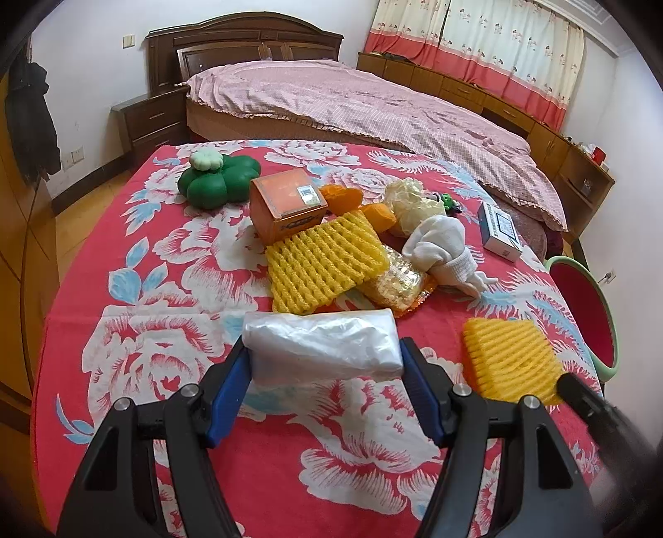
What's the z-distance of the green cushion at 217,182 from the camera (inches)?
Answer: Around 8.7 in
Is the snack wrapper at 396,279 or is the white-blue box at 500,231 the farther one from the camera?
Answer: The white-blue box
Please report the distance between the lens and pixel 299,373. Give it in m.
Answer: Around 0.103 m
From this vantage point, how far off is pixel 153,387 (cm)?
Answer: Around 12.1 cm
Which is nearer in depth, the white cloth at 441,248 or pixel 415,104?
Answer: The white cloth at 441,248
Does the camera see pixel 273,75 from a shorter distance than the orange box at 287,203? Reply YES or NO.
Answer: NO
